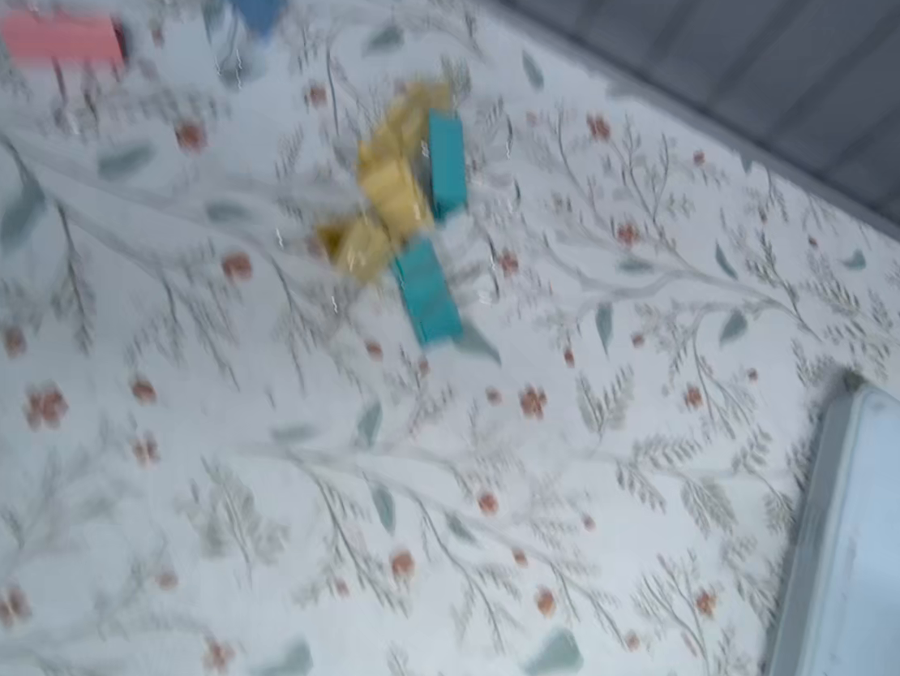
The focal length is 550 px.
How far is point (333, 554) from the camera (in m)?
0.257
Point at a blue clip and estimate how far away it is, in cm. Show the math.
Position in the image: (419, 273)
Edges: (407, 246), (443, 339)
Span in pixels = √((443 - 407)² + (339 - 246)²) = 100 px
Actual span ≈ 5.0 cm
Depth = focal length × actual span / span in pixels = 550 × 5.0 / 100 = 27.5 cm
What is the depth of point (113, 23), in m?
0.274
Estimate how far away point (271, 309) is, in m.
0.277
